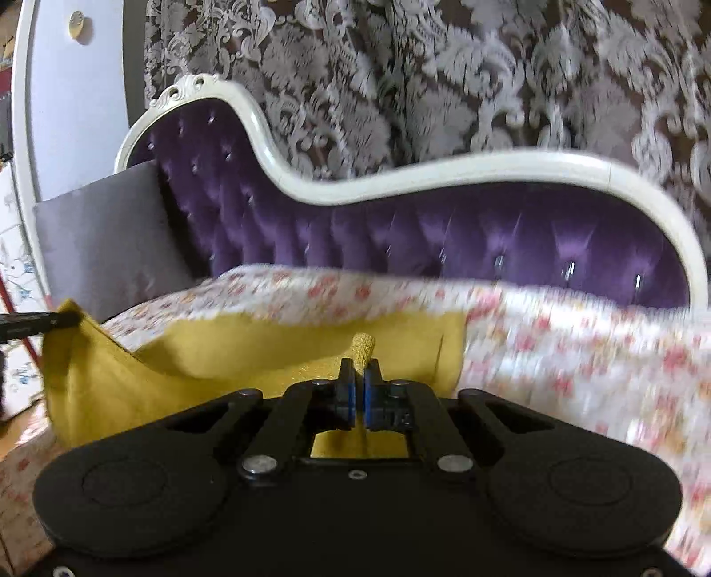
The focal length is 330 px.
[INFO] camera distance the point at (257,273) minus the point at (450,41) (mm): 308
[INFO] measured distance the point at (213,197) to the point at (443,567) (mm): 838
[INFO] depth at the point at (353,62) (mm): 454
